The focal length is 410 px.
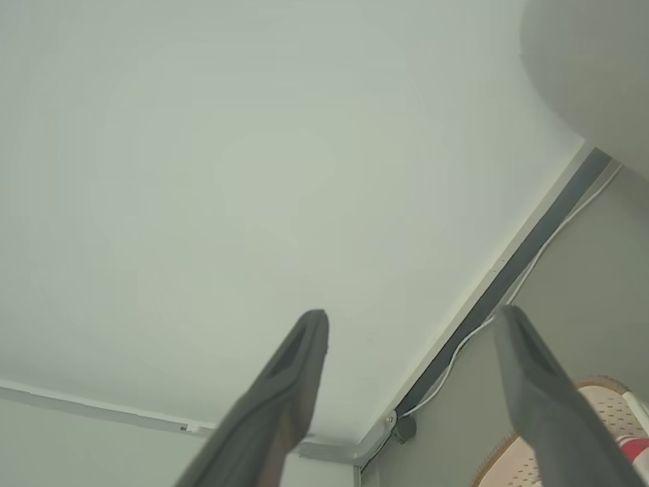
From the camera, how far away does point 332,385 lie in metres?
0.952

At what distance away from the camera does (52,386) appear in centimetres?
94.8

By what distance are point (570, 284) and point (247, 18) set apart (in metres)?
0.647

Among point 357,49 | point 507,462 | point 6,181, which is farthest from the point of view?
point 6,181

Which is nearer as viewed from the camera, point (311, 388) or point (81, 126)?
point (311, 388)

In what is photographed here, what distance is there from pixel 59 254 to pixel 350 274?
0.498 meters

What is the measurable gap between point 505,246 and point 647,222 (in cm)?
26.2

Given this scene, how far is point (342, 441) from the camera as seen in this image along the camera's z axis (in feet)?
3.458

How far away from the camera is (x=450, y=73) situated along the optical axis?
63.9 centimetres

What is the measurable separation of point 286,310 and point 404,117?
16.98 inches

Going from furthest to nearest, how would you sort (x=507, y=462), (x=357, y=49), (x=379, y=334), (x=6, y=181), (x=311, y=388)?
1. (x=379, y=334)
2. (x=6, y=181)
3. (x=357, y=49)
4. (x=507, y=462)
5. (x=311, y=388)

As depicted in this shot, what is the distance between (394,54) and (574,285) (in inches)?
18.79

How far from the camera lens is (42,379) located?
3.070ft

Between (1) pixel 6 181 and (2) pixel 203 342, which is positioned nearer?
(1) pixel 6 181

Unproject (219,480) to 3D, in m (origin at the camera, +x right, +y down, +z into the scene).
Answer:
(-0.017, 0.037, 0.066)

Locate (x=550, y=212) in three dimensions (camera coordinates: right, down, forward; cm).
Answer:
(42.8, -6.3, 74.1)

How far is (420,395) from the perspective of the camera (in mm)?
963

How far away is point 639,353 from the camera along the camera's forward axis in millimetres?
490

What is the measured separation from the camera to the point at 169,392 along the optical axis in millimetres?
956

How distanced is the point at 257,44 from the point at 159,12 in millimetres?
126

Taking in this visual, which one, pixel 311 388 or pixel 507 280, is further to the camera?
pixel 507 280

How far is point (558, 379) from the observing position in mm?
74

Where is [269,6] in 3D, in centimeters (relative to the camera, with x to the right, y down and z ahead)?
(-7.0, -31.8, 60.7)
